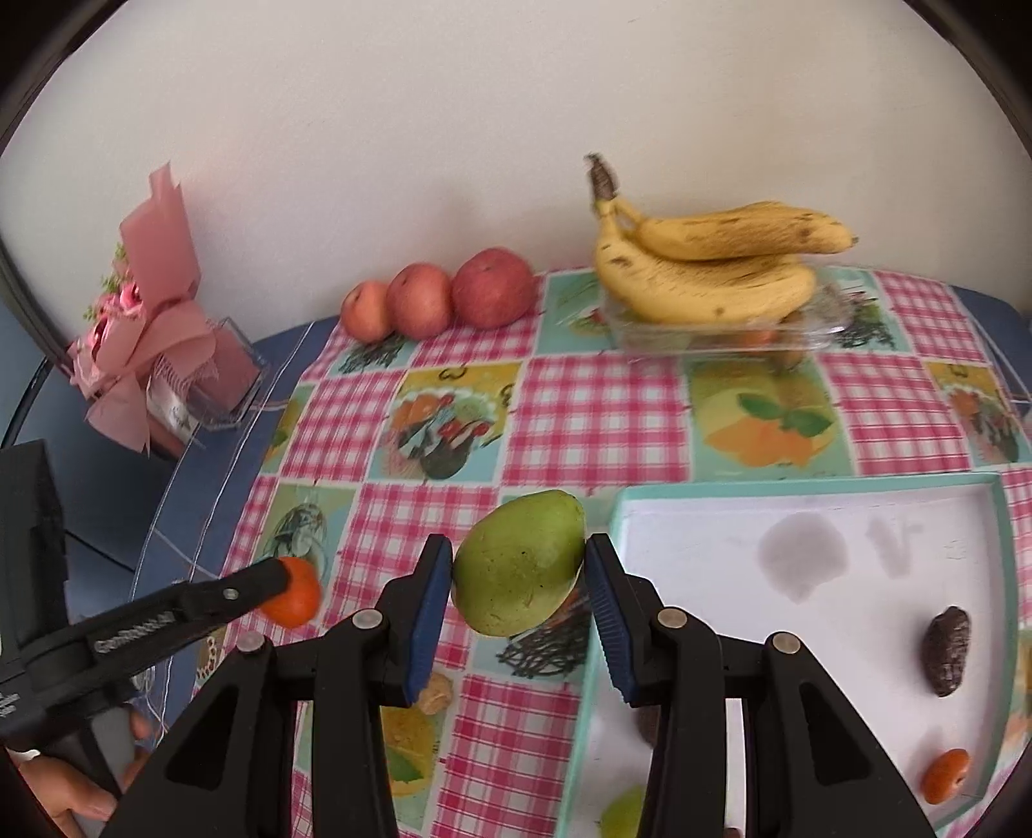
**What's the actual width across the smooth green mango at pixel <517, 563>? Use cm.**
4.8 cm, roughly.

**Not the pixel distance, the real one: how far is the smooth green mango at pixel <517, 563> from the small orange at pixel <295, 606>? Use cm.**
~13.4 cm

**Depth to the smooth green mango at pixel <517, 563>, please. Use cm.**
Its depth is about 10.9 cm.

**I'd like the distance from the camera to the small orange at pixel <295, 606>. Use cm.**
Estimated at 16.6 cm.

